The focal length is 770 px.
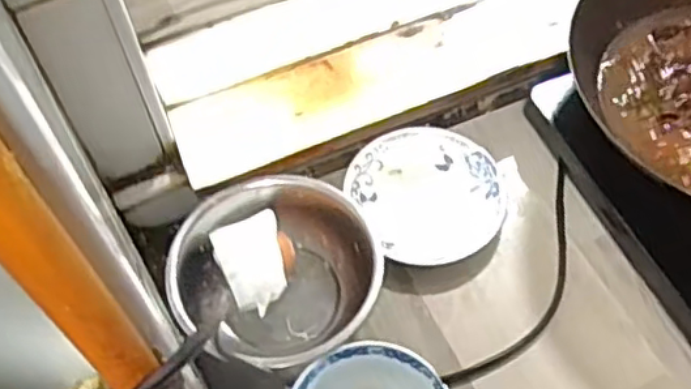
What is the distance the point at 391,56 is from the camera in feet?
2.485

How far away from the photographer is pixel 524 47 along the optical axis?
75.0 cm

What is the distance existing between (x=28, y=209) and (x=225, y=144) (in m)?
0.514

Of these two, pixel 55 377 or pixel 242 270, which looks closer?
pixel 55 377

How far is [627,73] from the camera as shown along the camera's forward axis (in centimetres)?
71.1

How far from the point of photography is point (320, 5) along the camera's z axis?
0.792 m

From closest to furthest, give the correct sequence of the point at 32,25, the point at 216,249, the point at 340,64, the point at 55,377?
the point at 55,377 → the point at 32,25 → the point at 216,249 → the point at 340,64

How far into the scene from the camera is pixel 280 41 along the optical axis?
783 millimetres

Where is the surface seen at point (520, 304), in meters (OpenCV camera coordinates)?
(0.158, 0.099, 0.689)

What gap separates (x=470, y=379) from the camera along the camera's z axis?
2.123 ft

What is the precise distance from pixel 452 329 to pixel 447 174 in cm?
16.0

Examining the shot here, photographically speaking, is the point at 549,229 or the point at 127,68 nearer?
the point at 127,68

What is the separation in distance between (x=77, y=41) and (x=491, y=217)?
15.69 inches

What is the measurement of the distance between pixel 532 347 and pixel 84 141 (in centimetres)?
42.1

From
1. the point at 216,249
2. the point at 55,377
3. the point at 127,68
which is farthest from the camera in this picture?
the point at 216,249

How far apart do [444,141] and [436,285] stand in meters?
0.148

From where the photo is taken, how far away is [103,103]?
63.6 centimetres

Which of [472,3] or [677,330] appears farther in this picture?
[472,3]

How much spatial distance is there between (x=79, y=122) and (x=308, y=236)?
0.224 metres

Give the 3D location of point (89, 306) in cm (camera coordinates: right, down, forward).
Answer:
(-7.6, 3.3, 22.9)

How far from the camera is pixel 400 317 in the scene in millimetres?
680

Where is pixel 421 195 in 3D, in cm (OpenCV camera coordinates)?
(7.4, 0.1, 74.6)

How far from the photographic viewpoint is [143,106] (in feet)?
2.149
